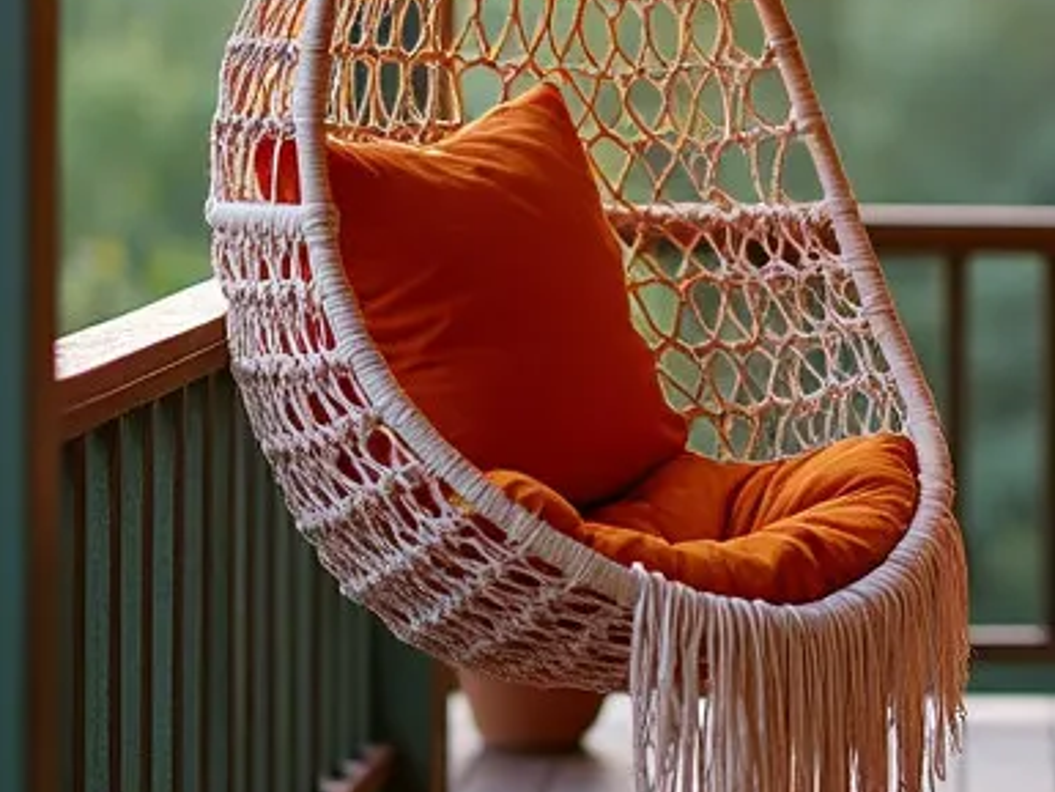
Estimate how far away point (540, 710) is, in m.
5.398
